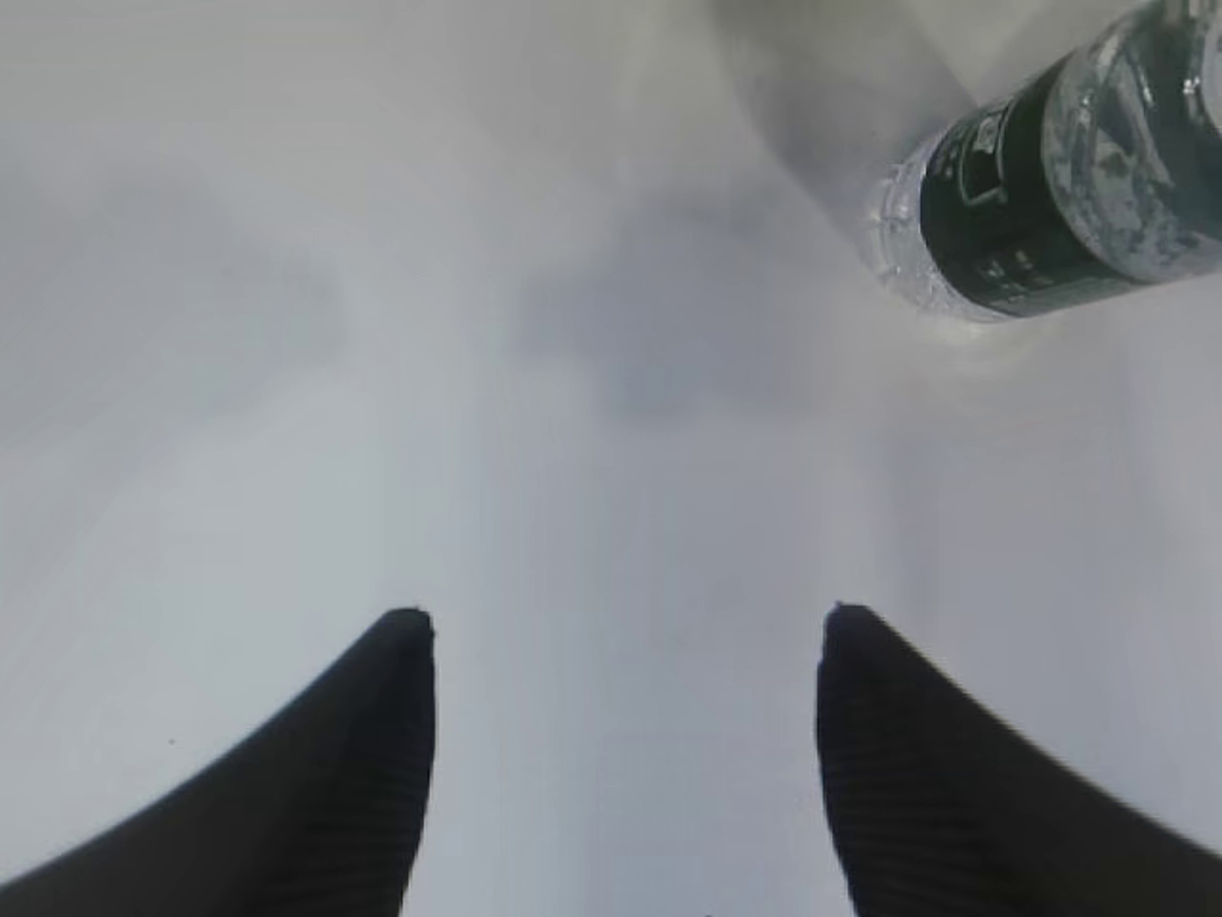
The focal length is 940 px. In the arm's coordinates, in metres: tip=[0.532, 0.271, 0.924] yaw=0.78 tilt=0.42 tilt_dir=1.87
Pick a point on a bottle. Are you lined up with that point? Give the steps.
Bottle: at (1072, 191)
Spot straight below the gripper: (518, 546)
Error right in the picture ~ 0.101 m
Error up in the picture ~ 0.081 m
Picture right, in the arm's axes = (cos(yaw), sin(yaw)) = (cos(0.78), sin(0.78)) = (0.711, 0.703)
Picture up, in the arm's axes = (-sin(yaw), cos(yaw)) = (-0.703, 0.711)
Move = error right * picture right + error up * picture up = 0.101 * (0.711, 0.703) + 0.081 * (-0.703, 0.711) = (0.015, 0.129) m
Target = tip + move = (0.532, 0.271) + (0.015, 0.129) = (0.547, 0.400) m
Length of the move = sqrt(0.015**2 + 0.129**2) = 0.130 m
Lined up (within 0.02 m)? 0.130 >= 0.02, so no
